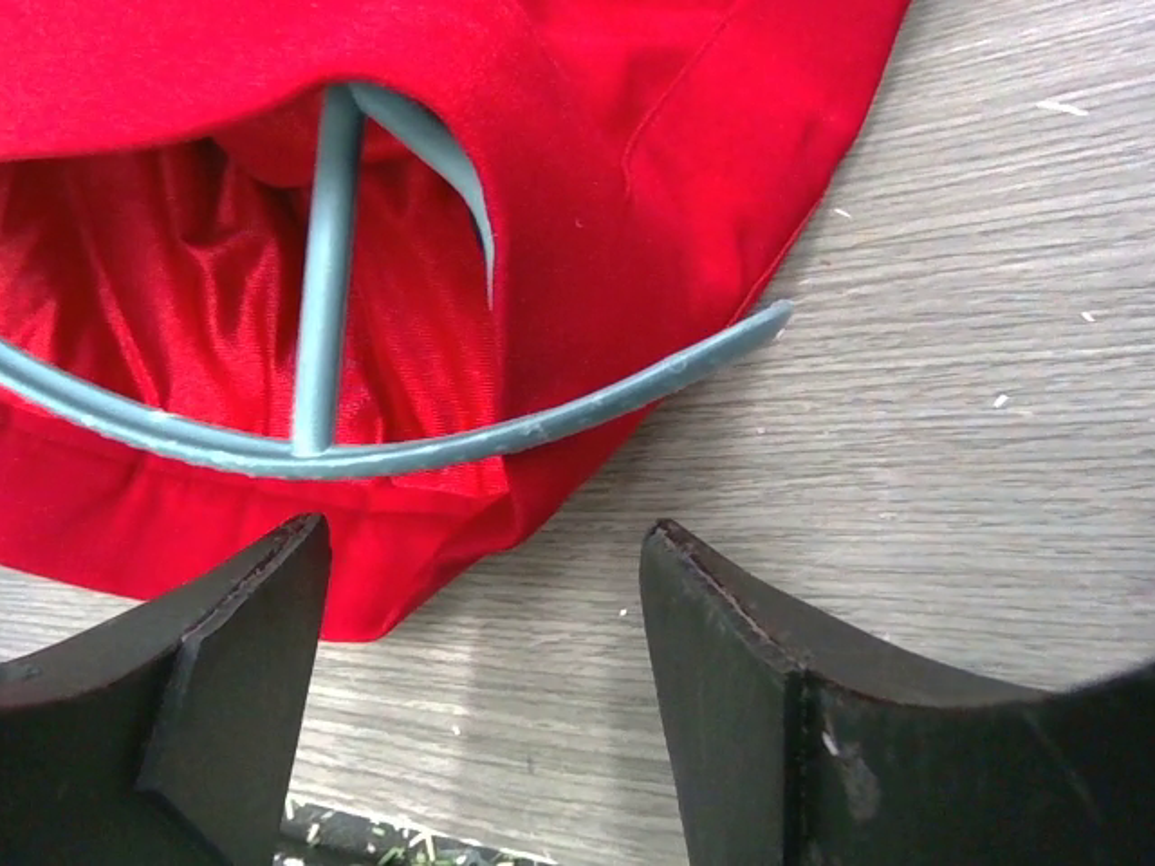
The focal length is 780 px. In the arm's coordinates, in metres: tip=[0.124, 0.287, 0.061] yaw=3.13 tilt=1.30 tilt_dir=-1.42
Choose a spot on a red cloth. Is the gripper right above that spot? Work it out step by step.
Red cloth: pixel (92, 211)
Where the gripper would land: (592, 585)
Error right in the picture: about -0.128 m
Error up in the picture: about 0.116 m
Picture right, in the arm's axes = (cos(yaw), sin(yaw)) = (cos(3.13), sin(3.13)) = (-1.000, 0.012)
Picture up, in the arm's axes = (-sin(yaw), cos(yaw)) = (-0.012, -1.000)
Move = error right * picture right + error up * picture up = -0.128 * (-1.000, 0.012) + 0.116 * (-0.012, -1.000) = (0.127, -0.118) m
Target = tip + move = (0.124, 0.287) + (0.127, -0.118) = (0.251, 0.169) m
Distance to move = sqrt(0.127^2 + (-0.118)^2) = 0.173 m
Lined up (within 0.02 m)? 0.173 >= 0.02, so no
